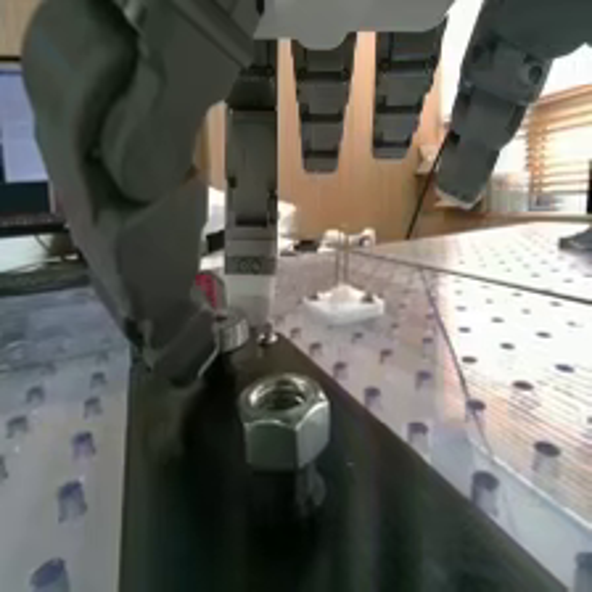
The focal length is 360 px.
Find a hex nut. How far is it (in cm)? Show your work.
Pixel: (286, 418)
Opposite edges: (244, 421), (329, 421)
Size in the image = 329 - 244 = 85 px
True size ~ 1.8 cm
Distance from the camera = focal length * true size / size in the image = 360 * 1.8 / 85 = 7.6 cm
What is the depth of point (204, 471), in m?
0.091
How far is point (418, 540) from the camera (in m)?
0.069
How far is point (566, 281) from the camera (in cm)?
26.3
